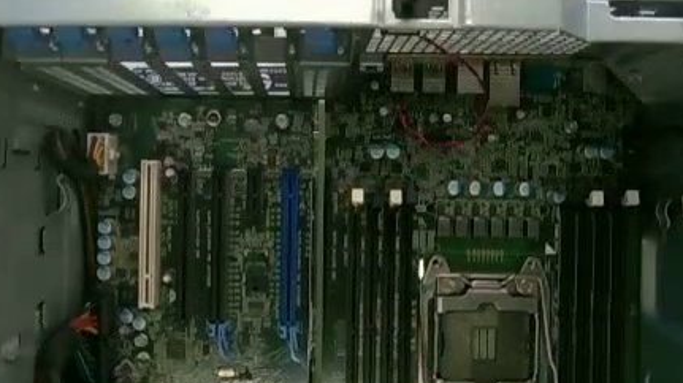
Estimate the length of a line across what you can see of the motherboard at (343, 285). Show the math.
True size ~ 32.0 cm
Edge pixels: (97, 284), (636, 288)
Size in the image = sqrt((636 - 97)**2 + (288 - 284)**2) = 539 px
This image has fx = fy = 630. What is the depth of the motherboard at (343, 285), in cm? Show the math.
Depth = focal length * true size / size in the image = 630 * 32.0 / 539 = 37.4 cm
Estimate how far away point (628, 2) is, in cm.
23.6
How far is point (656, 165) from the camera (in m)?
0.35
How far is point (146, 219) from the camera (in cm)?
36.0
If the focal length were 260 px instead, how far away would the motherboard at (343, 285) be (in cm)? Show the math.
Depth = focal length * true size / size in the image = 260 * 32.0 / 539 = 15.4 cm
